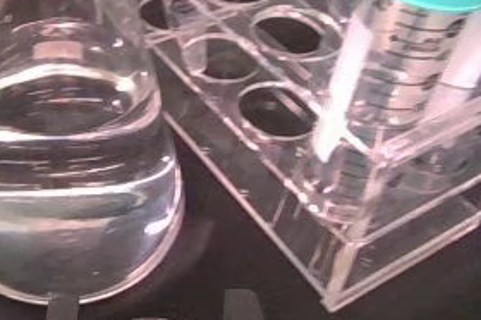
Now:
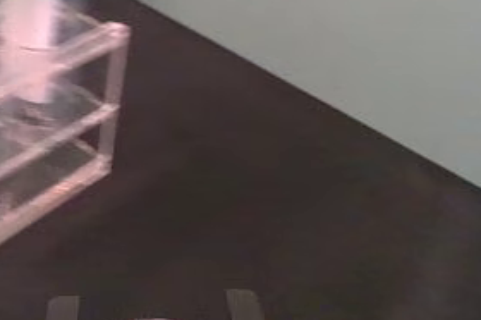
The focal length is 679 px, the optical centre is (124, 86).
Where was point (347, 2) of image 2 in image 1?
out of view
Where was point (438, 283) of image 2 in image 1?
out of view
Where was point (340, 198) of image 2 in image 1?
out of view
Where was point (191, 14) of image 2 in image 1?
out of view
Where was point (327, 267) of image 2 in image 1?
out of view
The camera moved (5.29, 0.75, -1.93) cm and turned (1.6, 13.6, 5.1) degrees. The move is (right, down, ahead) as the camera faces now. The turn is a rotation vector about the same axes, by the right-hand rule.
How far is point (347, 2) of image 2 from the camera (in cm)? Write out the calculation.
In image 1: out of view, so can't triangulate
Depth by eye ≈ 37.9 cm
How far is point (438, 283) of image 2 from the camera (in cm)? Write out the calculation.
In image 1: out of view, so can't triangulate
Depth by eye ≈ 26.6 cm
